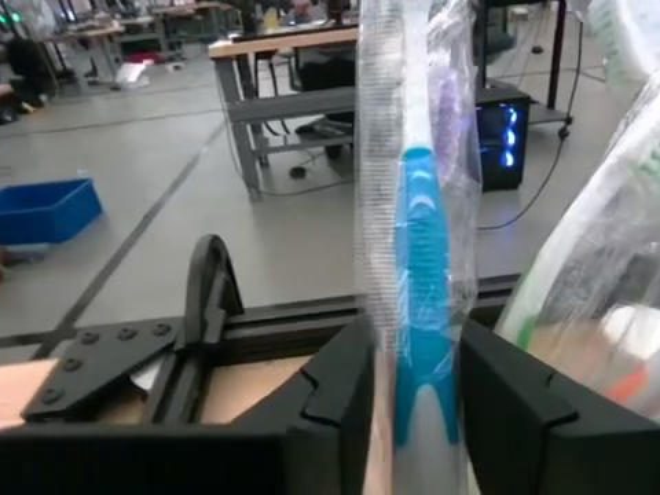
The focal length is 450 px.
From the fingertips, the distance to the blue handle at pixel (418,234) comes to 27 mm.
